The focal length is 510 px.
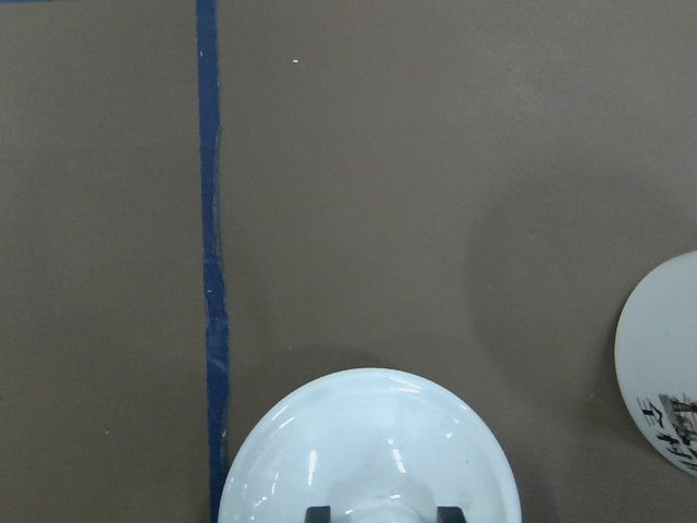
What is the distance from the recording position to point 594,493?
207 mm

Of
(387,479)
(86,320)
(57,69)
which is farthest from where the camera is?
(57,69)

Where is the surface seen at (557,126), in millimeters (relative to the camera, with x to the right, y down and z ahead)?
(97, -64, 237)

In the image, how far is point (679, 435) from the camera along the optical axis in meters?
0.181

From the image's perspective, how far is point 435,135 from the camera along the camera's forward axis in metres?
0.233

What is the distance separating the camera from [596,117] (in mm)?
239

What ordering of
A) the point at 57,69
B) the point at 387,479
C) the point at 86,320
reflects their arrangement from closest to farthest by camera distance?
the point at 387,479
the point at 86,320
the point at 57,69

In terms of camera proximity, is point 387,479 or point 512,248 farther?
point 512,248

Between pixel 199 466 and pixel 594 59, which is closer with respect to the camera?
pixel 199 466

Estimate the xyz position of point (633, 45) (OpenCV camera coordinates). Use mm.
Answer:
(139, -107, 247)

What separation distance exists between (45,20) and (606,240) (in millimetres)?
277

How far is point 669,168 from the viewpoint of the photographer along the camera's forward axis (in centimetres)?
23.6

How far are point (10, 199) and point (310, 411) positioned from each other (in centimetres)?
15.8

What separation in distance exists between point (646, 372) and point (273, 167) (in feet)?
0.567

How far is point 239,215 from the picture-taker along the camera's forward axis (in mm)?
221

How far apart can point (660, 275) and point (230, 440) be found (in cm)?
18.8

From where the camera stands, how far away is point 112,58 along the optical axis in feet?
0.762

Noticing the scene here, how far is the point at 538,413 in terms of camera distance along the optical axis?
0.211 meters

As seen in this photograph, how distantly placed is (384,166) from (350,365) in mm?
90

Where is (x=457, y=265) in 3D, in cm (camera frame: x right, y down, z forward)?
(4.8, 0.0, 22.2)

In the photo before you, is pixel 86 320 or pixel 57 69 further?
pixel 57 69

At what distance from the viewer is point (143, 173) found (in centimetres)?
22.3

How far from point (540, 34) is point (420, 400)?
0.184 m
